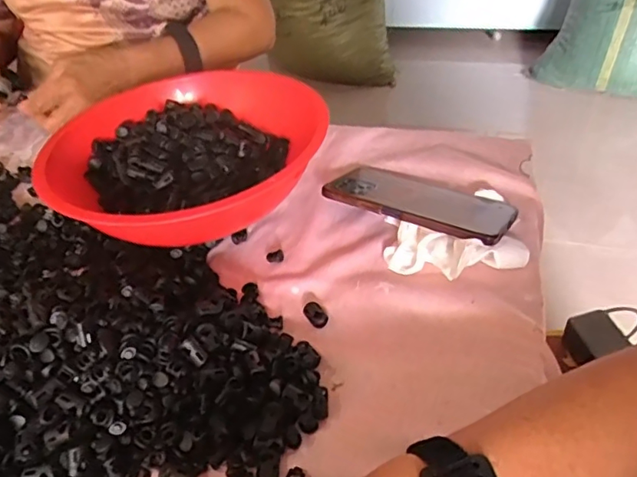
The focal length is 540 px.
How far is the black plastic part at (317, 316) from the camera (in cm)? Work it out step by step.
Edge pixels: (306, 303), (325, 326)
Real size across the line of sight ≈ 2.3 cm
Apparent size = sqrt((325 - 306)^2 + (326 - 303)^2) = 30 px
Distance from the camera = focal length * real size / apparent size = 540 * 2.3 / 30 = 41.4 cm
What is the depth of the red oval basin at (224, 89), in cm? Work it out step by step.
Edge pixels: (33, 188), (329, 121)
Real size across the line of sight ≈ 28.5 cm
Apparent size = sqrt((329 - 33)^2 + (188 - 121)^2) = 303 px
Distance from the camera = focal length * real size / apparent size = 540 * 28.5 / 303 = 50.8 cm
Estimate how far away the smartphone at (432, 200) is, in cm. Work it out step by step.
Edge pixels: (335, 178), (509, 228)
Real size across the line of sight ≈ 16.6 cm
Apparent size = sqrt((509 - 335)^2 + (228 - 178)^2) = 181 px
Distance from the camera = focal length * real size / apparent size = 540 * 16.6 / 181 = 49.5 cm
